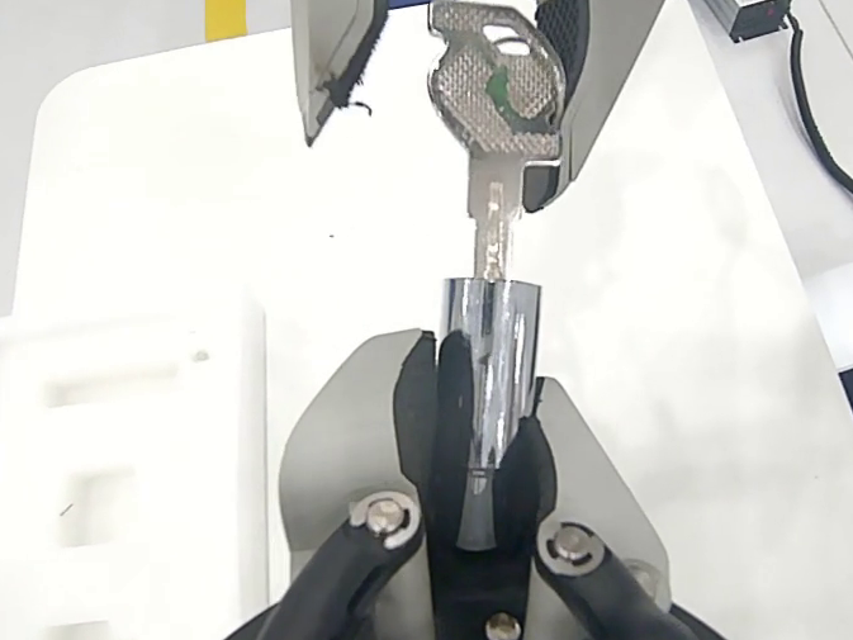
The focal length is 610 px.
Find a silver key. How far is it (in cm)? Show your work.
Position in the image: (500, 75)
Edge pixels: (495, 5), (500, 279)
Span in the image = √((500 - 495)² + (279 - 5)²) = 274 px
True span ≈ 5.1 cm
Distance from the camera = focal length × true span / span in the image = 610 × 5.1 / 274 = 11.4 cm
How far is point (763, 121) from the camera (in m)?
1.224
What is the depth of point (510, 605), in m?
0.106
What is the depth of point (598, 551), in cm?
8.7
